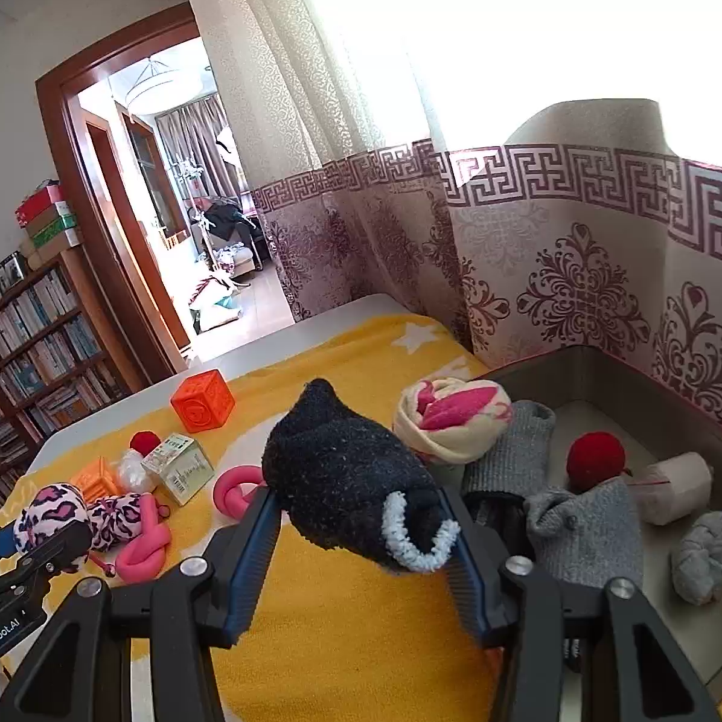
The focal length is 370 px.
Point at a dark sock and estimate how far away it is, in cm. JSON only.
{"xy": [345, 471], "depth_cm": 10.6}
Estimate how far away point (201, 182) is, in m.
3.590
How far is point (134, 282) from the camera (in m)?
1.533
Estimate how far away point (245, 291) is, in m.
3.743
